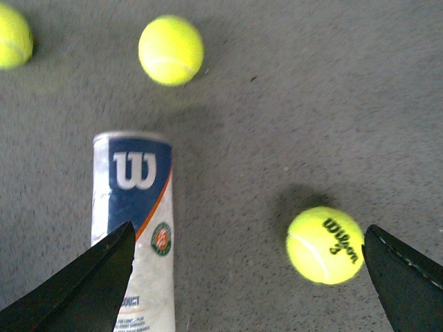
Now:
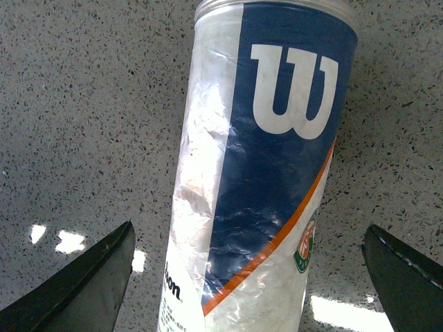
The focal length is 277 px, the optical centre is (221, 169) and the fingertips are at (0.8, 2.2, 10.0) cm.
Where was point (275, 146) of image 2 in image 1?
[129, 194]
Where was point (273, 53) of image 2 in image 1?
[122, 156]
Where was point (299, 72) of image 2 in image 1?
[134, 161]
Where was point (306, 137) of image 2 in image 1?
[143, 188]
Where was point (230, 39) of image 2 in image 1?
[105, 153]
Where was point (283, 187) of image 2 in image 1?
[136, 211]
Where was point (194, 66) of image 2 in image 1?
[94, 166]
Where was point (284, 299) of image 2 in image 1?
[149, 268]
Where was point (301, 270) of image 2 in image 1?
[160, 254]
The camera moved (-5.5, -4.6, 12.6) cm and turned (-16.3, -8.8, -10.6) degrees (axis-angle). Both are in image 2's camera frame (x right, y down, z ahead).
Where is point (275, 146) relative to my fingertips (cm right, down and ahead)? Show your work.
Match in image 1: (129, 194)
Lens distortion: small
Without the rotation = (129, 194) rotated by (16.3, 8.8, 10.6) degrees = (177, 102)
Parallax in x = 177 - 275 = -98 px
Pixels from centre = 177 - 221 = -44 px
Depth = (focal length · move right - pixels from centre · move ahead) / parallax = (277 · (-5.5) - (-44) · 12.6) / (-98) = (-1523.5 - (-554.4)) / (-98) = -969.1 / (-98) = 9.9 cm
Right of the camera = (x - centre x) · depth / focal length = (275 - 221) · 9.9 / 277 = 1.9 cm
Down from the camera = (y - centre y) · depth / focal length = (146 - 169) · 9.9 / 277 = -0.8 cm
From the fingertips = (right, down, depth) - fingertips = (1.9, -0.8, 9.9) - (0.8, 2.2, 10.0) = (1.1, -3.0, -0.1) cm
Between the fingers? no
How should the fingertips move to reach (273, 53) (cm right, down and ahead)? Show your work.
Match in image 1: (122, 156)
Lens distortion: small
Without the rotation = (122, 156) rotated by (16.3, 8.8, 10.6) degrees = (175, 61)
Parallax in x = 175 - 273 = -98 px
Pixels from centre = 175 - 221 = -46 px
Depth = (focal length · move right - pixels from centre · move ahead) / parallax = (277 · (-5.5) - (-46) · 12.6) / (-98) = (-1523.5 - (-579.6)) / (-98) = -943.9 / (-98) = 9.6 cm
Right of the camera = (x - centre x) · depth / focal length = (273 - 221) · 9.6 / 277 = 1.8 cm
Down from the camera = (y - centre y) · depth / focal length = (53 - 169) · 9.6 / 277 = -4.0 cm
From the fingertips = (right, down, depth) - fingertips = (1.8, -4.0, 9.6) - (0.8, 2.2, 10.0) = (1.0, -6.2, -0.4) cm
Between the fingers? no
